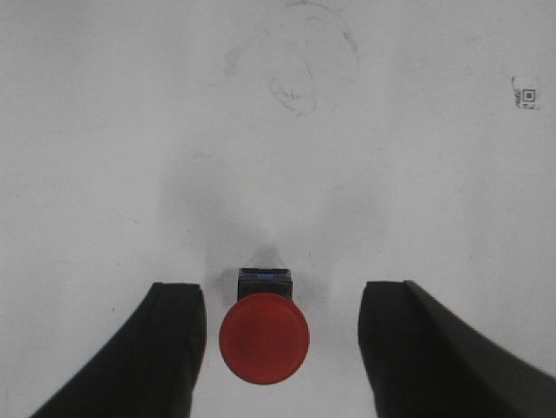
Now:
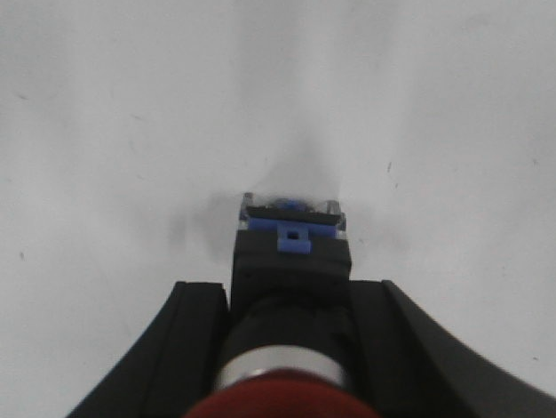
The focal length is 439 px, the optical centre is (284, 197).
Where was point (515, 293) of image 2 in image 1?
hidden
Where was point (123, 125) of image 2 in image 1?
[170, 234]
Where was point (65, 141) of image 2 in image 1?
[140, 244]
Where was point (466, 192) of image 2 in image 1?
[346, 266]
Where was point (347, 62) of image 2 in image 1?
[277, 201]
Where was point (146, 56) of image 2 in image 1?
[184, 202]
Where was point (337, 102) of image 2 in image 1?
[274, 220]
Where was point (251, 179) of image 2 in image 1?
[233, 260]
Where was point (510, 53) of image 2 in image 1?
[351, 196]
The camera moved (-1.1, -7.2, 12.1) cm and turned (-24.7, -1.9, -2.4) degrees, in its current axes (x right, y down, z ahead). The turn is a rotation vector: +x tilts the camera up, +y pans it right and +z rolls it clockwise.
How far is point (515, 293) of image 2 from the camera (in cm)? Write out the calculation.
In image 1: hidden, so can't triangulate
Depth ≈ 16.2 cm
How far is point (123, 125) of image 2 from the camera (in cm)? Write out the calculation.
In image 1: (170, 234)
Lens distortion: small
With the camera's turn undone = (170, 234) rotated by (24.7, 1.9, 2.4) degrees = (182, 34)
Parallax in y = 34 - 125 = -91 px
Pixels from centre = 34 - 197 = -163 px
Depth = (focal length · move down - pixels from centre · move ahead) / parallax = (439 · (-7.2) - (-163) · 12.1) / (-91) = (-3160.8 - (-1972.3)) / (-91) = -1188.5 / (-91) = 13.1 cm
